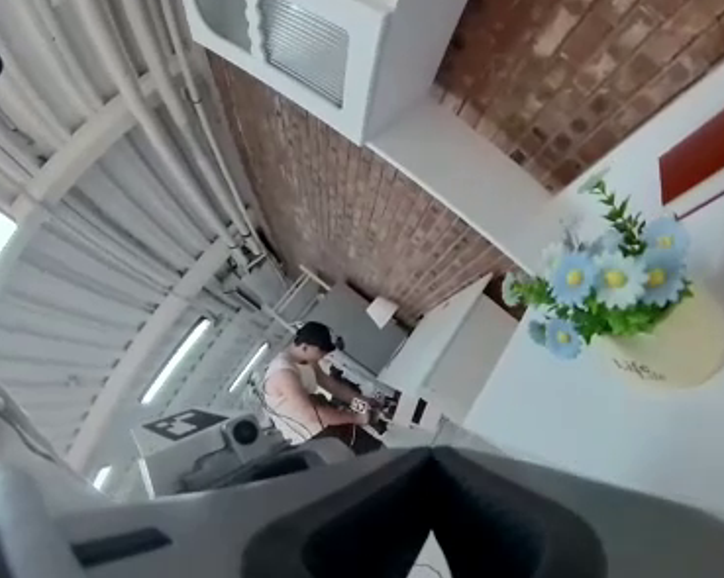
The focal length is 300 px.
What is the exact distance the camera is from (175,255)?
2806 millimetres

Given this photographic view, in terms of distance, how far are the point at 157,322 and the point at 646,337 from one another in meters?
3.640

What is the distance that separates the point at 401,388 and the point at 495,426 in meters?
0.916

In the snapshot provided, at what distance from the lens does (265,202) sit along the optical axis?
2.584 meters

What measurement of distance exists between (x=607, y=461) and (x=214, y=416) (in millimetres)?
341

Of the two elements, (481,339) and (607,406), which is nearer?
(607,406)

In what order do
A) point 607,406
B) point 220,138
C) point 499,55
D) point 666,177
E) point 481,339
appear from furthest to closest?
1. point 220,138
2. point 481,339
3. point 499,55
4. point 666,177
5. point 607,406

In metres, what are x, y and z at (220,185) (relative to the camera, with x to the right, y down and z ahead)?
(-1.067, -0.764, 2.140)

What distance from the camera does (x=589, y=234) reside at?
0.506 meters

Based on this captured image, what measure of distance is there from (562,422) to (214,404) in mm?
5621

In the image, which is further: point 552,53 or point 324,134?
point 324,134

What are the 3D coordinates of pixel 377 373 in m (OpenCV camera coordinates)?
(0.114, 0.682, 2.352)

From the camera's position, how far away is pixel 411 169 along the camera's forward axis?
612 millimetres

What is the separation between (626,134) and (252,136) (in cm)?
189.9

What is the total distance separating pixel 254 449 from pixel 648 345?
0.309 metres

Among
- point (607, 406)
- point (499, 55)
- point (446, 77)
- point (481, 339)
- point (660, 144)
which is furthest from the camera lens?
point (481, 339)

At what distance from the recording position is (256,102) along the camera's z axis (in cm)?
140.6

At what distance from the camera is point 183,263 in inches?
117.62

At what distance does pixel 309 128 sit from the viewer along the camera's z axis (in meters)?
1.278

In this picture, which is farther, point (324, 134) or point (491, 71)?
point (324, 134)

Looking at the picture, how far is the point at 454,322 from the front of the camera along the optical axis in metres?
1.217

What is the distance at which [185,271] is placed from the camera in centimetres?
309.0

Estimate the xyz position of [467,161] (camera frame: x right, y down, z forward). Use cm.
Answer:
(23.9, -30.5, 63.7)
